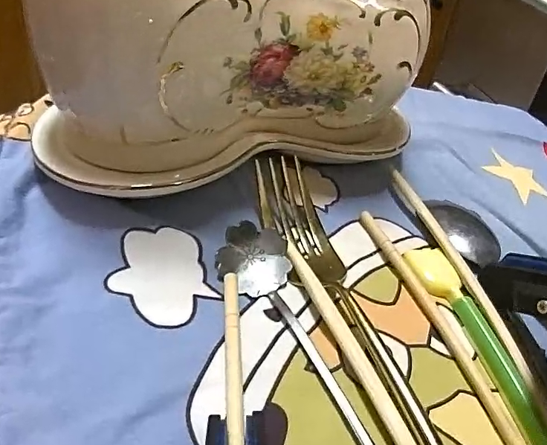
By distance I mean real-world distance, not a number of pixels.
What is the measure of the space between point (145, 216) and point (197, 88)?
0.191 ft

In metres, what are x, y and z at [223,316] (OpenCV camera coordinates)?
(-0.017, 0.032, 0.152)

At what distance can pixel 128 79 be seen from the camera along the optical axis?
5.49 inches

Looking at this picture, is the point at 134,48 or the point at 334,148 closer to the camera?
the point at 134,48

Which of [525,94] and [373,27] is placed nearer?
[373,27]

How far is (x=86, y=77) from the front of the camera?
13.9 cm

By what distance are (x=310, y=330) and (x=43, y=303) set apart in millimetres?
93

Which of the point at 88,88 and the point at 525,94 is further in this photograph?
the point at 525,94

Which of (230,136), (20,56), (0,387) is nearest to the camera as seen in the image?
(0,387)

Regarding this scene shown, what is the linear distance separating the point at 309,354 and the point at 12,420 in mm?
96

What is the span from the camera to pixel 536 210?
24.8 cm

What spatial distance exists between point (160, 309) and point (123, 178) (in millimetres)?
53

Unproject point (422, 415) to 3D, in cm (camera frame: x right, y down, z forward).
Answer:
(4.9, 6.0, 13.2)

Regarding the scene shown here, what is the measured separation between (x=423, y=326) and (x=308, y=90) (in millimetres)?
103

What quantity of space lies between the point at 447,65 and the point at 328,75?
0.62 meters

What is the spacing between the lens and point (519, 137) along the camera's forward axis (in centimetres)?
31.6

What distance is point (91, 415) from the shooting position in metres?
0.12

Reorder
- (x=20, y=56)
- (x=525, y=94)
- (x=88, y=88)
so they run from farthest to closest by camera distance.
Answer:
1. (x=20, y=56)
2. (x=525, y=94)
3. (x=88, y=88)

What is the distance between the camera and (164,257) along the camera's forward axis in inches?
6.58

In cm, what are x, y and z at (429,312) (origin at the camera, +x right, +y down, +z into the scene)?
(6.1, 3.3, 16.8)

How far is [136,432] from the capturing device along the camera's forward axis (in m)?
0.12

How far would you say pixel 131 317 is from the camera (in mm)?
145

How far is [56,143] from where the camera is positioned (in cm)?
17.8
